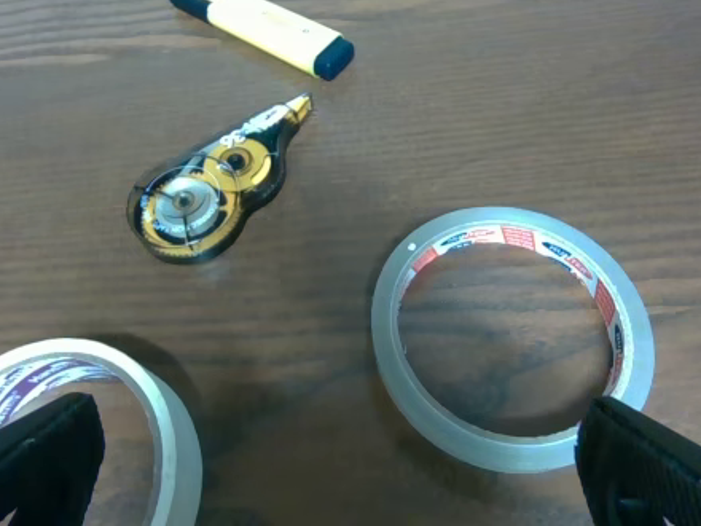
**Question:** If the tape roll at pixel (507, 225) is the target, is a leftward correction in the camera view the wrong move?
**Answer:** Yes.

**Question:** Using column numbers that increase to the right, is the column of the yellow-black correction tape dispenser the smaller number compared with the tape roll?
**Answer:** Yes.

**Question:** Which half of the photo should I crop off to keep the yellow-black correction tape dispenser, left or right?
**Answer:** Right.

